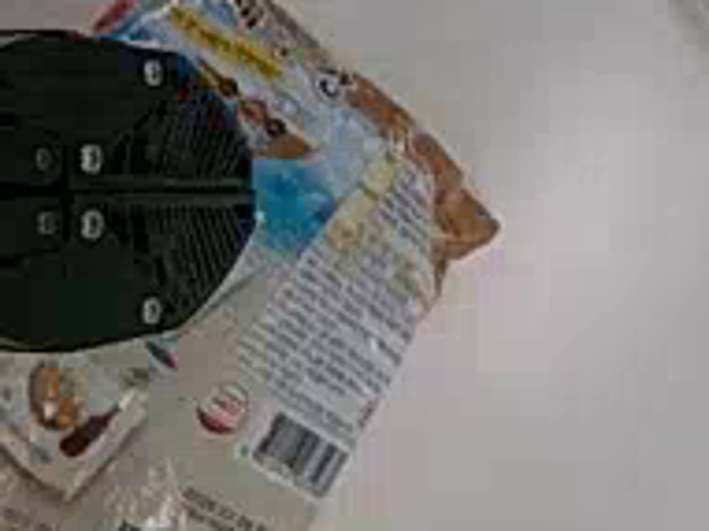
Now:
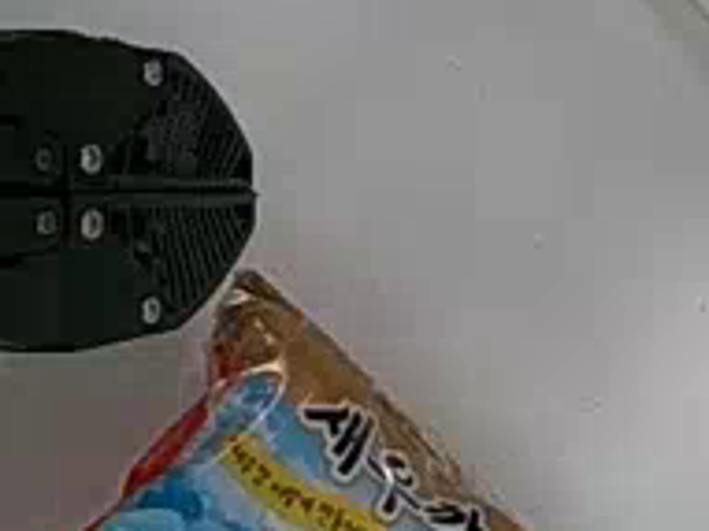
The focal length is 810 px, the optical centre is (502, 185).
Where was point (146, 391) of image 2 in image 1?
[81, 21]
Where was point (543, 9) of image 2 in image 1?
out of view
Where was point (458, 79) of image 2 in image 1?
out of view
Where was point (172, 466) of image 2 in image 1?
[125, 19]
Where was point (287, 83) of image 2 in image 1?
out of view
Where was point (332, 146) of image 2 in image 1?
out of view
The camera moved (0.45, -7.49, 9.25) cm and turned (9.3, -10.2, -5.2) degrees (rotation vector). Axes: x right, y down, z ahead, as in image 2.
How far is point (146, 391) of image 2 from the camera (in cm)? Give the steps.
Same point in image 1: (81, 21)
Lens distortion: small
Without the rotation = (81, 21) rotated by (-9.3, 10.2, 5.2) degrees = (266, 134)
Parallax in y = 134 − 391 = -257 px
Pixels from centre = 134 − 185 = -51 px
Depth = (focal length × move down − pixels from centre × move ahead) ÷ parallax = (810 × (-7.49) − (-51) × 9.25) ÷ (-257) = (-6066.9 − (-471.75)) ÷ (-257) = -5595.15 ÷ (-257) = 21.8 cm
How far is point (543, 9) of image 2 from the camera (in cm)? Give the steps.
Same point in image 1: out of view, so can't triangulate
Depth by eye ≈ 29.9 cm
